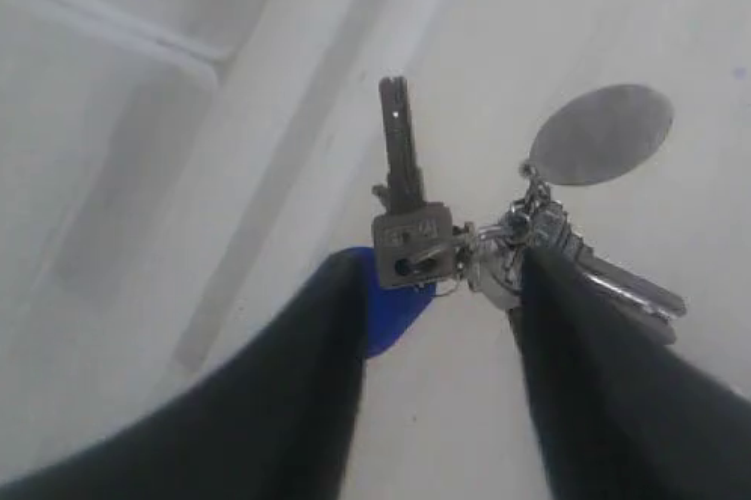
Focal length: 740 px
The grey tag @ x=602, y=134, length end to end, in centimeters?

5.6 cm end to end.

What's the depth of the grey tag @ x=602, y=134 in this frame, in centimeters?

Roughly 28.1 cm.

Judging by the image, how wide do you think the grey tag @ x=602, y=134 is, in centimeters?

3.4 cm or so.

